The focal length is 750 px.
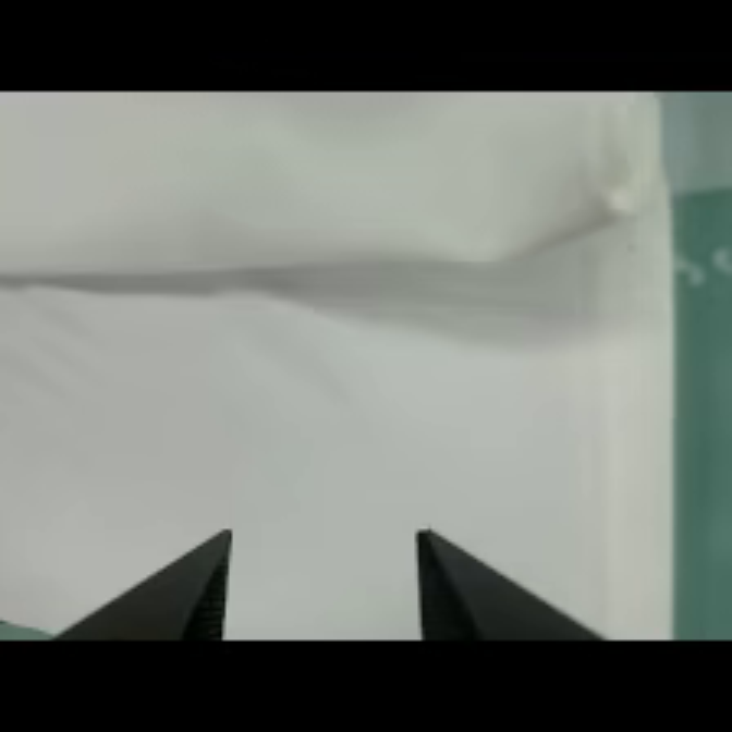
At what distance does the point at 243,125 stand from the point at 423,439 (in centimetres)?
12.3

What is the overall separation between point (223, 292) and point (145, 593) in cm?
15.6

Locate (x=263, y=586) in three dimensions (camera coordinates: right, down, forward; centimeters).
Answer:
(-2.4, 7.9, 33.0)

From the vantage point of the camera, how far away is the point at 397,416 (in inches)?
10.39

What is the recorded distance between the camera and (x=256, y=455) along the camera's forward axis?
304mm

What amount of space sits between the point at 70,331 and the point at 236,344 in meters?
0.09

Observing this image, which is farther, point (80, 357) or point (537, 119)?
point (80, 357)

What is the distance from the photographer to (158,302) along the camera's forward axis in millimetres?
301

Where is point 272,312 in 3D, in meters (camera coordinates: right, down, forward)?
(-0.016, -0.035, 0.275)

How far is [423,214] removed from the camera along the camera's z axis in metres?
0.23

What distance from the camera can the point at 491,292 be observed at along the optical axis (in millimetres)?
231

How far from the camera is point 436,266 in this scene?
237mm

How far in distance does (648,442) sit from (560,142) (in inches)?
3.60

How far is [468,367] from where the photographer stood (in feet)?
0.80

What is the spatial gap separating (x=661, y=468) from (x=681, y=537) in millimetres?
23

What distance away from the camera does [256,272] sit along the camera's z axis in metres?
0.27

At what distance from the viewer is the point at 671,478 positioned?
22.5 centimetres

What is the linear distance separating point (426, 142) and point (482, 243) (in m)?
0.03

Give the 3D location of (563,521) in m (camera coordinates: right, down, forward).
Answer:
(0.081, 0.038, 0.247)

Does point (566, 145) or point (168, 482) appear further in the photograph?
point (168, 482)
